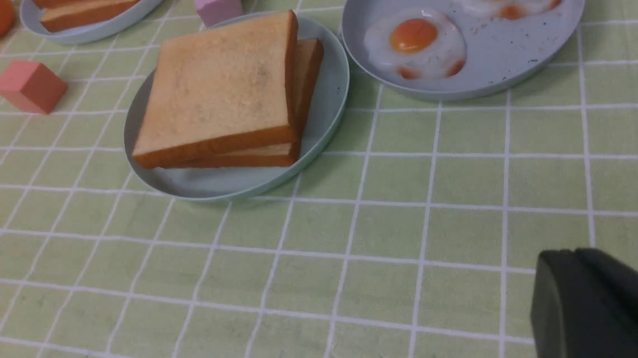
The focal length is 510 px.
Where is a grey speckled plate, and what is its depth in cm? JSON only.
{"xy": [513, 46], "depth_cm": 38.3}
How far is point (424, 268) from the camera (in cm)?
30.7
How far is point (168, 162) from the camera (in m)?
0.36
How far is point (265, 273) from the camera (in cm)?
33.1
